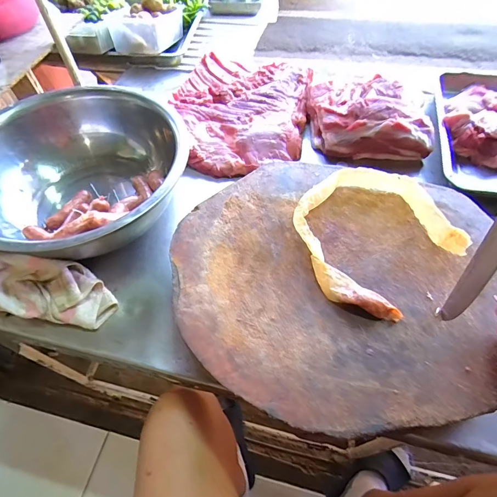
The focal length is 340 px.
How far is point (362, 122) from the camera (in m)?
0.684
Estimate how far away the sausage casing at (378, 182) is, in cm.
45.7
